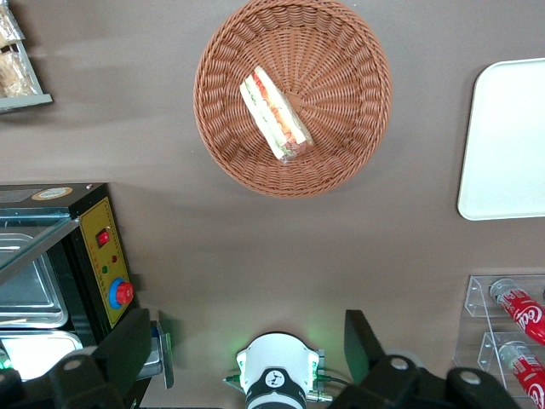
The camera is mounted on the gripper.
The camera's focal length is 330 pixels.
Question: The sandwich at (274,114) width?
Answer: 5.5 cm.

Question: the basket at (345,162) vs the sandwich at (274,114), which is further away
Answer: The basket.

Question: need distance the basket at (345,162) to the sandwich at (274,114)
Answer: 15.2 cm.

